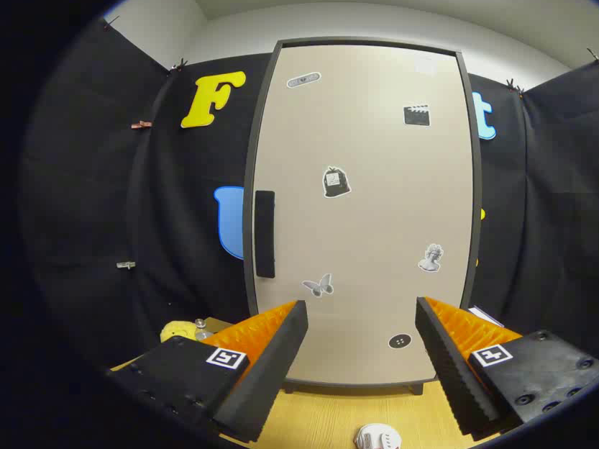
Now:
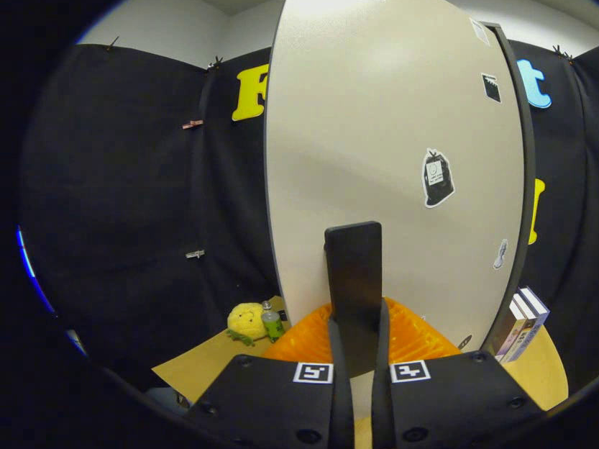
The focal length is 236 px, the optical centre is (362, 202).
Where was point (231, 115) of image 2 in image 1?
[181, 121]
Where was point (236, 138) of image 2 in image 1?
[181, 147]
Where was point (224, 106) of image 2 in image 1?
[176, 110]
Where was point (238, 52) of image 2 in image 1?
[202, 58]
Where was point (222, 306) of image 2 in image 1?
[154, 323]
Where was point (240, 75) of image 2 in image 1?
[199, 81]
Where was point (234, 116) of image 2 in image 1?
[183, 123]
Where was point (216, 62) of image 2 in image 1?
[180, 64]
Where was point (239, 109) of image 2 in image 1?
[190, 116]
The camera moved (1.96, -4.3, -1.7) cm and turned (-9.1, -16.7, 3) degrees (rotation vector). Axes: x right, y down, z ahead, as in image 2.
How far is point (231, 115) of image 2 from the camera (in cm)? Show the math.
Same point in image 1: (181, 121)
Lens distortion: too large to triangulate
Depth ≈ 89.1 cm
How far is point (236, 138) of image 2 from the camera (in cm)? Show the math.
Same point in image 1: (181, 147)
Lens distortion: too large to triangulate
Depth ≈ 89.2 cm
